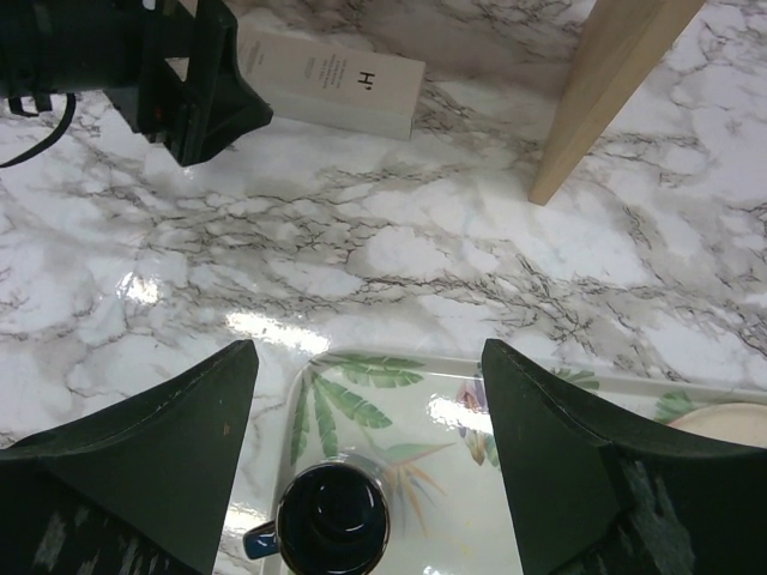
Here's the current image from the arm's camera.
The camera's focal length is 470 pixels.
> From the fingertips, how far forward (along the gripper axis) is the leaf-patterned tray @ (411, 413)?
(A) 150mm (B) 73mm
B
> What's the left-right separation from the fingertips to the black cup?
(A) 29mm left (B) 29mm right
A
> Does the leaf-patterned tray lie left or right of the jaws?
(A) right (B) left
A
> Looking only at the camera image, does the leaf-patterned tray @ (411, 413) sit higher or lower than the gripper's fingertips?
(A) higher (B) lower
B
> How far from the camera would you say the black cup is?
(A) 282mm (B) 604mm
A
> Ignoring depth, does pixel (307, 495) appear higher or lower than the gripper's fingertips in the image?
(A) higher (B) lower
B
